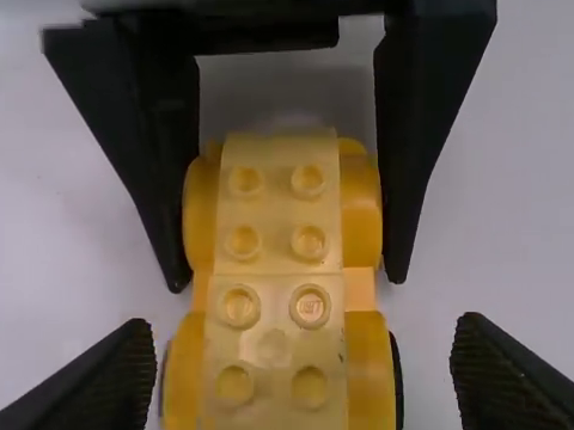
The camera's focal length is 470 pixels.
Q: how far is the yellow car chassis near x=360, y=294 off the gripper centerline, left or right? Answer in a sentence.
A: To line the gripper up with the yellow car chassis near x=360, y=294, it needs to move 1.5 cm right.
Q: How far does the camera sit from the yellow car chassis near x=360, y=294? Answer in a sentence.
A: The range from the camera to the yellow car chassis near x=360, y=294 is 12.2 cm.
